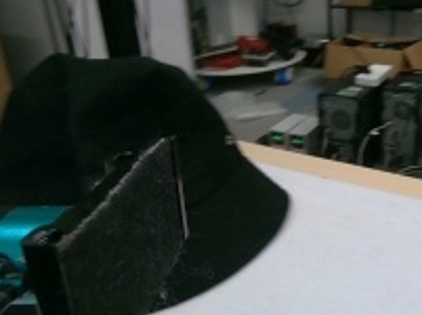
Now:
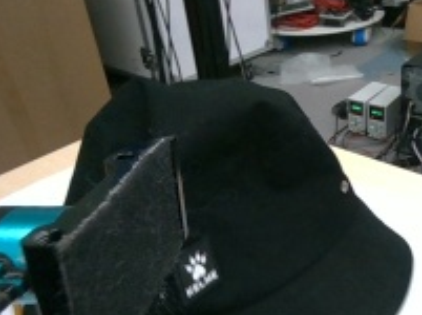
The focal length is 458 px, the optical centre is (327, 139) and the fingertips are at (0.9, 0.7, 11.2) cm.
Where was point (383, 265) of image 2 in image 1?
[261, 202]
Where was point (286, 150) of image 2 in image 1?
[179, 107]
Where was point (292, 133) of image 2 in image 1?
[183, 93]
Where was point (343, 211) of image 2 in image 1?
[228, 159]
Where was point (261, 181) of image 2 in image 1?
[159, 133]
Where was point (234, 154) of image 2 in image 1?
[136, 109]
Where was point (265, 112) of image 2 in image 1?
[161, 75]
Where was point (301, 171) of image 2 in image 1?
[191, 124]
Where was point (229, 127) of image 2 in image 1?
[132, 86]
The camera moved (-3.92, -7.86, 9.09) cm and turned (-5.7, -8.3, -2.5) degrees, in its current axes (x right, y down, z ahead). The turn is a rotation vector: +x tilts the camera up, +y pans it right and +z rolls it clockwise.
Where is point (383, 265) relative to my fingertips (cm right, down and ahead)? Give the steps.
Same point in image 1: (261, 202)
Lens distortion: small
Without the rotation = (261, 202) rotated by (5.7, 8.3, 2.5) degrees = (326, 154)
Shift in y = 154 - 265 = -111 px
Pixels from centre = 154 - 139 = 15 px
Depth = (focal length * move down - pixels from centre * move ahead) / shift = (458 * (-7.86) - 15 * 9.09) / (-111) = (-3599.88 - 136.35) / (-111) = -3736.23 / (-111) = 33.7 cm
Right of the camera = (x - centre x) * depth / focal length = (383 - 327) * 33.7 / 458 = 4.1 cm
Down from the camera = (y - centre y) * depth / focal length = (265 - 139) * 33.7 / 458 = 9.3 cm
Offset = (right, down, depth) - fingertips = (4.1, 9.3, 33.7) - (0.9, 0.7, 11.2) = (3.2, 8.6, 22.5) cm
If I closed now, would that point be between the fingertips? no
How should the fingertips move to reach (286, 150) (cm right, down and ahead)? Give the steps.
Same point in image 1: (179, 107)
Lens distortion: small
Without the rotation = (179, 107) rotated by (5.7, 8.3, 2.5) degrees = (251, 58)
Shift in y = 58 - 150 = -92 px
Pixels from centre = 58 - 139 = -81 px
Depth = (focal length * move down - pixels from centre * move ahead) / shift = (458 * (-7.86) - (-81) * 9.09) / (-92) = (-3599.88 - (-736.29)) / (-92) = -2863.59 / (-92) = 31.1 cm
Right of the camera = (x - centre x) * depth / focal length = (286 - 327) * 31.1 / 458 = -2.8 cm
Down from the camera = (y - centre y) * depth / focal length = (150 - 139) * 31.1 / 458 = 0.7 cm
Offset = (right, down, depth) - fingertips = (-2.8, 0.7, 31.1) - (0.9, 0.7, 11.2) = (-3.7, 0.0, 19.9) cm
If I closed now, would that point be between the fingertips? no
